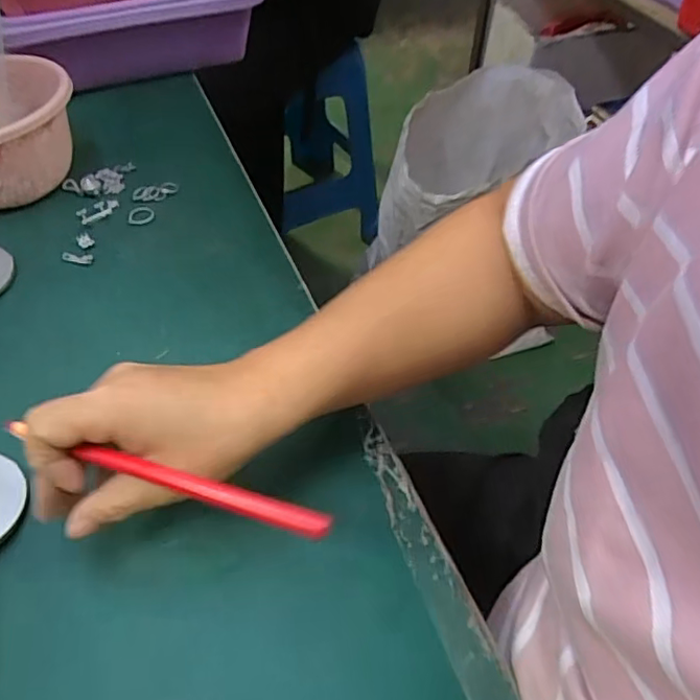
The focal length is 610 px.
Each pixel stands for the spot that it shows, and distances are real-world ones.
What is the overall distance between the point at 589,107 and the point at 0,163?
4.124 feet

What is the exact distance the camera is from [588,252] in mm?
278

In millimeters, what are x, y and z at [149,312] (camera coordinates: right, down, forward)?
(-157, -29, 466)

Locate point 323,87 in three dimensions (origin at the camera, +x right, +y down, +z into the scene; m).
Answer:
(-0.056, -0.544, 1.237)

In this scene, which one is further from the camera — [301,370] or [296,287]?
[296,287]

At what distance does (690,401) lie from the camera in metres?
0.207

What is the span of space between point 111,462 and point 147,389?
0.128ft

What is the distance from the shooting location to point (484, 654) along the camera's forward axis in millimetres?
309

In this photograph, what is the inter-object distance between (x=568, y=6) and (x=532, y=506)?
1375 millimetres

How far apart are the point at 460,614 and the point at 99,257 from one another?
14.89 inches

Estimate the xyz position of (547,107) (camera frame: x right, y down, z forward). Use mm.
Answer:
(322, -398, 1010)

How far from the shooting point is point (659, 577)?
0.216m

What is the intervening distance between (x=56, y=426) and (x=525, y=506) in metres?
0.339

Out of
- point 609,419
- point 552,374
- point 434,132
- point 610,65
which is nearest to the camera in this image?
point 609,419

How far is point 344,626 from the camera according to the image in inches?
12.50

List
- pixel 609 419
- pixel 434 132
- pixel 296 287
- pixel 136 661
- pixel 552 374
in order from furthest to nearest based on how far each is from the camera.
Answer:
pixel 434 132 → pixel 552 374 → pixel 296 287 → pixel 136 661 → pixel 609 419

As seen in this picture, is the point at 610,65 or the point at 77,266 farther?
the point at 610,65

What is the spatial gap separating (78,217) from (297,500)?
0.333 meters

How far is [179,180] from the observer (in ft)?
1.804

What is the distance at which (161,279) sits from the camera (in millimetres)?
488

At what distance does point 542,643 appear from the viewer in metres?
0.309

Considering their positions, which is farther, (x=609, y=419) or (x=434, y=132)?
(x=434, y=132)

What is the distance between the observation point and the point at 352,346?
319mm
